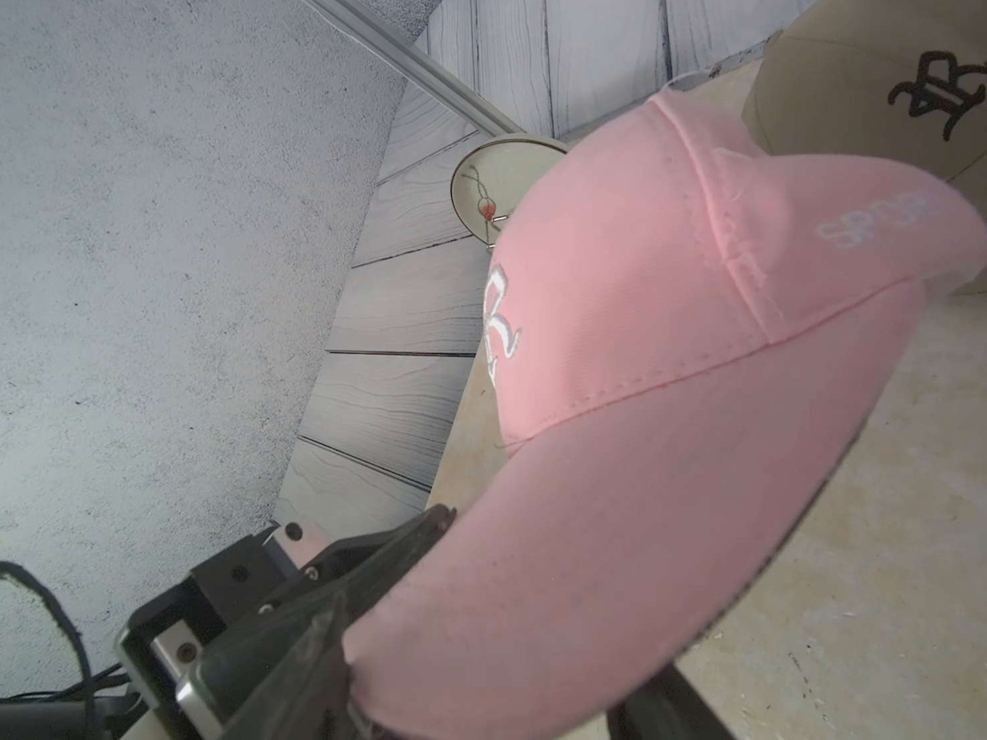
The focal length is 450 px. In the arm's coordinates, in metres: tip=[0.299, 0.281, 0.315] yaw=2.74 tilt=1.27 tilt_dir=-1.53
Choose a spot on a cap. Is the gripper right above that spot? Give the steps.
Cap: at (710, 283)
Where the gripper would land: (922, 662)
Gap right in the picture ≈ 0.057 m (as if seen from straight overhead; perspective puts the point's pixel left of the landing spot)
Gap up in the picture ≈ 0.058 m
Picture right, in the arm's axes = (cos(yaw), sin(yaw)) = (cos(2.74), sin(2.74)) = (-0.920, 0.391)
Picture up, in the arm's axes = (-sin(yaw), cos(yaw)) = (-0.391, -0.920)
Move = gap right × picture right + gap up × picture up = 0.057 × (-0.920, 0.391) + 0.058 × (-0.391, -0.920) = (-0.075, -0.031) m
New position = tip + move = (0.299, 0.281) + (-0.075, -0.031) = (0.224, 0.250) m
Distance to move = √((-0.075)² + (-0.031)²) = 0.081 m
Lined up (within 0.02 m)? 0.081 ≥ 0.02, so no
